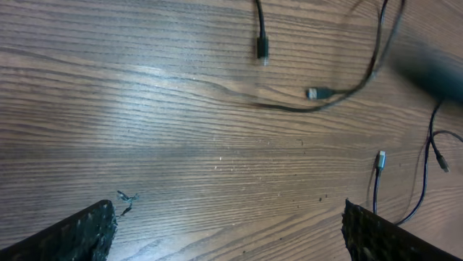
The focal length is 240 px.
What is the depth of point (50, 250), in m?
0.062
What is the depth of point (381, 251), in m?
0.073
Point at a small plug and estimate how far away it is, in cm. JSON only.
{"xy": [262, 40], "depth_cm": 26.4}
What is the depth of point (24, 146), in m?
0.176
